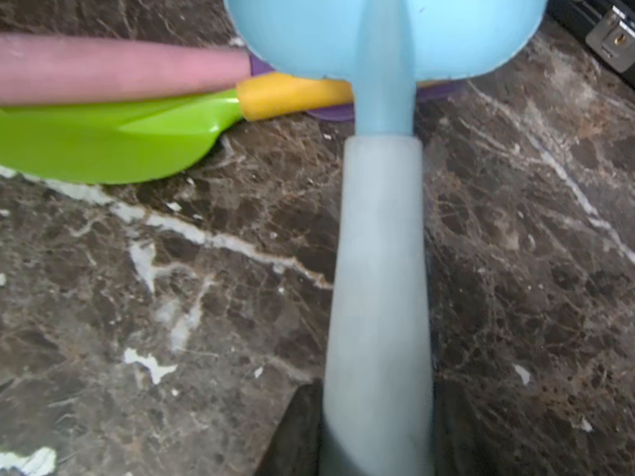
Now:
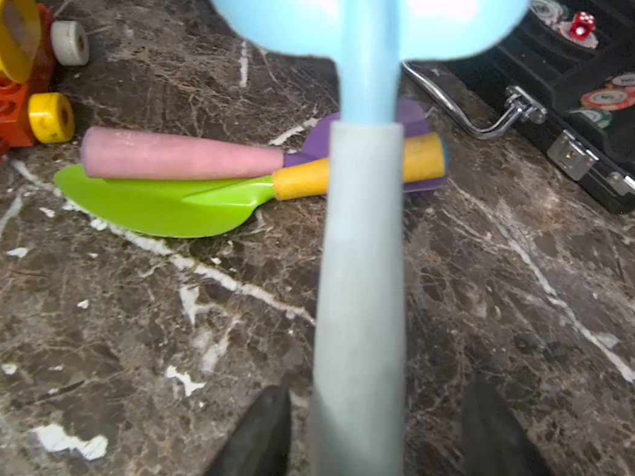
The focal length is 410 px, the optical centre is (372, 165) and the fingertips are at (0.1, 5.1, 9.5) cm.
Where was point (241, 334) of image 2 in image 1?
[217, 298]
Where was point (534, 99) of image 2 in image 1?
out of view
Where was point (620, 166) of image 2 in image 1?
out of view
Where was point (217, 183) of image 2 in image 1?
[162, 103]
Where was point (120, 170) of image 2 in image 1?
[13, 94]
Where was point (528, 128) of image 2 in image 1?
[562, 7]
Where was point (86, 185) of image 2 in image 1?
out of view
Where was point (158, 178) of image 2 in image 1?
[74, 101]
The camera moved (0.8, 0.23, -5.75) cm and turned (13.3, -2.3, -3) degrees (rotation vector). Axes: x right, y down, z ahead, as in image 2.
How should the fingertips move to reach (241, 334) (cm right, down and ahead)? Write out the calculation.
Match in image 1: (217, 298)
Lens distortion: small
With the camera's turn undone = (217, 298) rotated by (-13.3, 2.3, 3) degrees = (210, 402)
Shift in y = 402 - 334 = 68 px
Pixels from centre = 402 - 165 = 237 px
Depth = (focal length * move down - pixels from centre * move ahead) / shift = (410 * 0.23 - 237 * (-5.75)) / 68 = (94.3 - (-1362.75)) / 68 = 1457.05 / 68 = 21.4 cm
Right of the camera ≈ -6.8 cm
Down from the camera ≈ 8.2 cm
From the fingertips = (right, down, depth) - fingertips = (-6.8, 8.2, 21.4) - (0.1, 5.1, 9.5) = (-6.9, 3.1, 11.9) cm
Between the fingers? no
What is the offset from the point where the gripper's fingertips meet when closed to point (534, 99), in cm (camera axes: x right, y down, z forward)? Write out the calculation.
Match in image 1: out of view, so can't triangulate
Depth ≈ 29.1 cm
Right of the camera ≈ 11.5 cm
Down from the camera ≈ -4.4 cm
From the fingertips = (right, down, depth) - fingertips = (11.5, -4.4, 29.1) - (0.1, 5.1, 9.5) = (11.4, -9.5, 19.6) cm
Between the fingers? no
